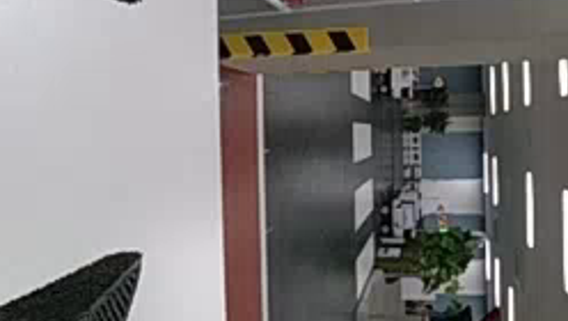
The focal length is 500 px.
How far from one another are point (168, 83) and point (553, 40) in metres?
1.986

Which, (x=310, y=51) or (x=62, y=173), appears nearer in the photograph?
(x=62, y=173)

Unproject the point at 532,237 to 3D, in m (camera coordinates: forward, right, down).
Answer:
(7.120, 3.717, 1.154)

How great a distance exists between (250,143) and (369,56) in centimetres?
102.1

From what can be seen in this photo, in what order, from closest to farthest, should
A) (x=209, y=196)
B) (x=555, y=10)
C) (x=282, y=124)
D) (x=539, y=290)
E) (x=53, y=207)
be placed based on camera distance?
(x=53, y=207) < (x=209, y=196) < (x=555, y=10) < (x=282, y=124) < (x=539, y=290)

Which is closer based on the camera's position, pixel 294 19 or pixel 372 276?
pixel 294 19

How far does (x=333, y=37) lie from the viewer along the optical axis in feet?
6.852

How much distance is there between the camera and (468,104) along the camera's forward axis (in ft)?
24.893

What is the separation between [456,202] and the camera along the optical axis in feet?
25.186

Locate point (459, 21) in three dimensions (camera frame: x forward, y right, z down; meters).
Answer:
(1.927, 0.716, -0.566)

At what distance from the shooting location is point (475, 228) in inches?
299.89

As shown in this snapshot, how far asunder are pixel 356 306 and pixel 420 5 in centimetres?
512.6

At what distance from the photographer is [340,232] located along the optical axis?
560.1cm

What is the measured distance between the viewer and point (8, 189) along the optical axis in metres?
0.327

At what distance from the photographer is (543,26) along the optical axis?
71.77 inches

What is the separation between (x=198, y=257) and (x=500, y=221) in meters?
7.503

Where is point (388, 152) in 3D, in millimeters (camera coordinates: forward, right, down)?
(8180, 1757, -138)

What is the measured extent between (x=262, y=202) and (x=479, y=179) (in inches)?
212.67

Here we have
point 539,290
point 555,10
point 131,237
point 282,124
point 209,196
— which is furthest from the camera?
point 539,290

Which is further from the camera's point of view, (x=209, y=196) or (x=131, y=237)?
(x=209, y=196)

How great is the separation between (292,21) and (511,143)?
19.417 ft

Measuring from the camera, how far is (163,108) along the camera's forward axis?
1.630 feet

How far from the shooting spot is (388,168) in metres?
8.172
